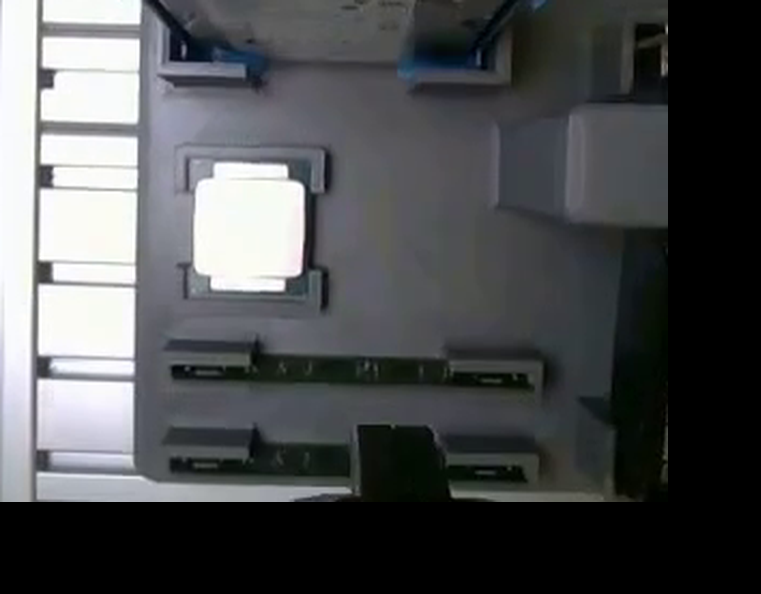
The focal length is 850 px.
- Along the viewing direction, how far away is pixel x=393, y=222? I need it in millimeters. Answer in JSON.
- {"estimate_mm": 336}
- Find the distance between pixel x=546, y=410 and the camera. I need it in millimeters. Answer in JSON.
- {"estimate_mm": 342}
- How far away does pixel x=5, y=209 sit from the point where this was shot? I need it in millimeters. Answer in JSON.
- {"estimate_mm": 347}
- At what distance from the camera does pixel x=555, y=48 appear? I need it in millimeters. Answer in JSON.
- {"estimate_mm": 329}
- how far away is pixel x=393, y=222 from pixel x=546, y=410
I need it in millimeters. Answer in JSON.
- {"estimate_mm": 97}
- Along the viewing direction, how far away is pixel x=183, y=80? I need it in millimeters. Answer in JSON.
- {"estimate_mm": 314}
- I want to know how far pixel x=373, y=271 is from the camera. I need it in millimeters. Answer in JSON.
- {"estimate_mm": 338}
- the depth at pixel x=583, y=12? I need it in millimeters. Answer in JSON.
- {"estimate_mm": 328}
